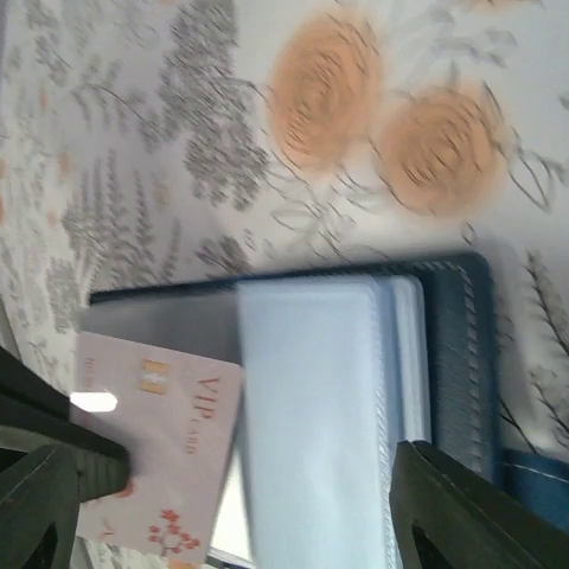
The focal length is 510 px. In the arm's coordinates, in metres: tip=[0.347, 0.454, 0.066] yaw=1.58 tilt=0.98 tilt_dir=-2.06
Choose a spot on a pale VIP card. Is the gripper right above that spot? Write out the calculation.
Pale VIP card: at (177, 390)
Spot straight below the gripper: (359, 434)
Offset right in the image ≈ -0.064 m
Offset up in the image ≈ 0.001 m
Image right, in the arm's axes = (cos(yaw), sin(yaw)) = (cos(1.58), sin(1.58)) = (-0.009, 1.000)
Image up, in the arm's axes = (-sin(yaw), cos(yaw)) = (-1.000, -0.009)
Move = offset right × image right + offset up × image up = -0.064 × (-0.009, 1.000) + 0.001 × (-1.000, -0.009) = (0.000, -0.064) m
Target = tip + move = (0.347, 0.454) + (0.000, -0.064) = (0.347, 0.390) m
Length of the move = √(0.000² + (-0.064)²) = 0.064 m
Lined up (within 0.02 m)? 0.064 ≥ 0.02, so no
